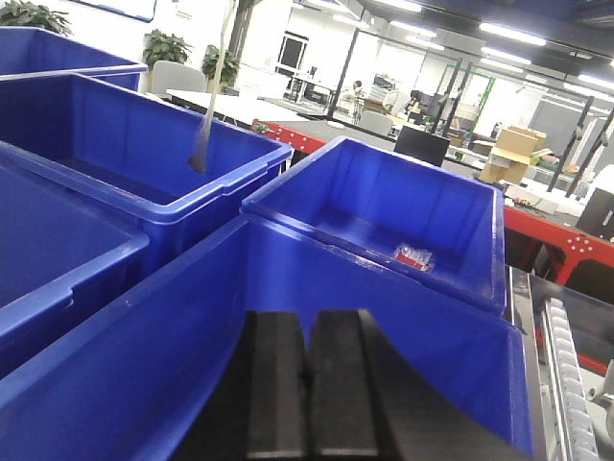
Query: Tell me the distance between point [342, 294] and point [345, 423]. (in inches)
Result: 20.0 in
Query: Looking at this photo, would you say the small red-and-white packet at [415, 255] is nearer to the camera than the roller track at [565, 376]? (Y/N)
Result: N
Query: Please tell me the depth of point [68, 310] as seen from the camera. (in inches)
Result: 14.4 in
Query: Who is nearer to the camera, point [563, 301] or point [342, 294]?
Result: Point [342, 294]
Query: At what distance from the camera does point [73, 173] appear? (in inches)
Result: 19.8 in
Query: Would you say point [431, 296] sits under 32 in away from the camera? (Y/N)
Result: Y
